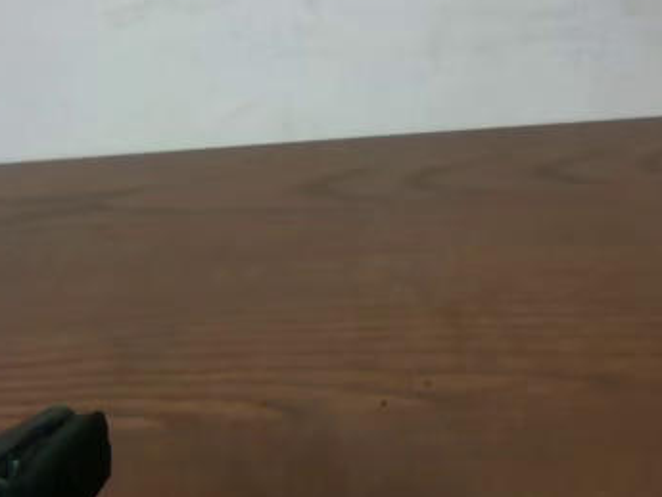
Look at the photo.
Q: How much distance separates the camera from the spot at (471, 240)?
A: 444 mm.
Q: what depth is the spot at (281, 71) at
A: 583 mm.
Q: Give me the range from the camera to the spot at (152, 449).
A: 320 mm.
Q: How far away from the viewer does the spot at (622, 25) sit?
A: 549 mm.
